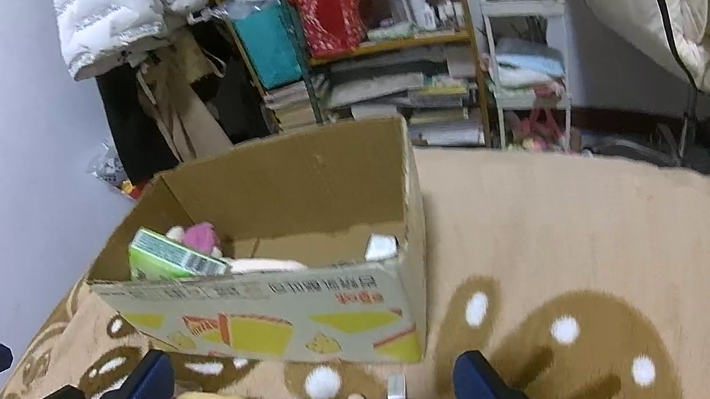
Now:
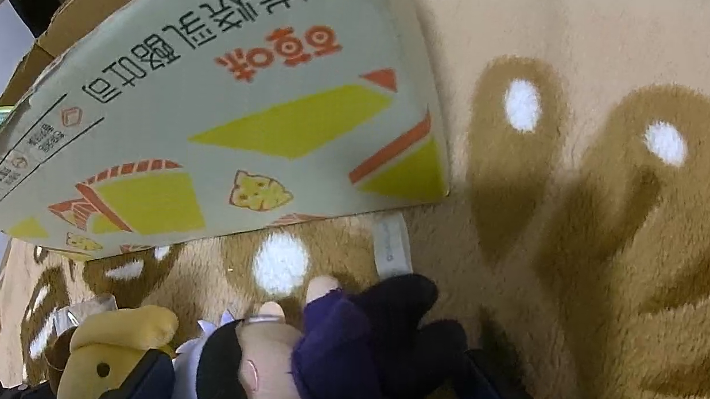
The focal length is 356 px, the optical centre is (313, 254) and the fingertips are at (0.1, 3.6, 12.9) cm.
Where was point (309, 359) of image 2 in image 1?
out of view
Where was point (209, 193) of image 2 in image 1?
[297, 339]
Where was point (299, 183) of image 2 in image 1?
[347, 344]
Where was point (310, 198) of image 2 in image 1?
[349, 352]
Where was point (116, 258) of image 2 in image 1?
[198, 357]
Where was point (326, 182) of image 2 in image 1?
[360, 346]
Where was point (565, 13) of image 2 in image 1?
[527, 238]
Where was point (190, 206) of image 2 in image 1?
[281, 343]
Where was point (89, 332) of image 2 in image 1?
out of view
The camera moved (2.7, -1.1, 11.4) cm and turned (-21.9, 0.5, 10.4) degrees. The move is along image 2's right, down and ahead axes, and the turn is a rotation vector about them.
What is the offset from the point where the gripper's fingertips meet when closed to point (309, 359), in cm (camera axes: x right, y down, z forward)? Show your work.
Same point in image 1: out of view, so can't triangulate
Estimated depth ≈ 9.1 cm
Right of the camera = (x − centre x) × depth ÷ focal length = (309 − 313) × 9.1 ÷ 356 = -0.1 cm
Down from the camera = (y − centre y) × depth ÷ focal length = (359 − 254) × 9.1 ÷ 356 = 2.7 cm
Offset = (right, down, depth) − fingertips = (-0.1, 2.7, 9.1) − (0.1, 3.6, 12.9) = (-0.2, -0.9, -3.8) cm
Between the fingers? no
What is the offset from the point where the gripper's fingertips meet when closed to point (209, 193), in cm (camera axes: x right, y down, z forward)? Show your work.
Same point in image 1: (297, 339)
Lens distortion: small
Without the rotation = (297, 339) rotated by (21.9, -0.5, -10.4) degrees = (297, 203)
Shift in x = 297 − 209 = 88 px
Pixels from centre = 297 − 313 = -16 px
Depth = (focal length × move right − pixels from centre × move ahead) ÷ shift = (356 × 2.7 − (-16) × 11.4) ÷ 88 = (961.2 − (-182.4)) ÷ 88 = 1143.6 ÷ 88 = 13.0 cm
Right of the camera ≈ -4.0 cm
Down from the camera ≈ -2.3 cm
Offset = (right, down, depth) − fingertips = (-4.0, -2.3, 13.0) − (0.1, 3.6, 12.9) = (-4.1, -5.9, 0.1) cm
Between the fingers? no
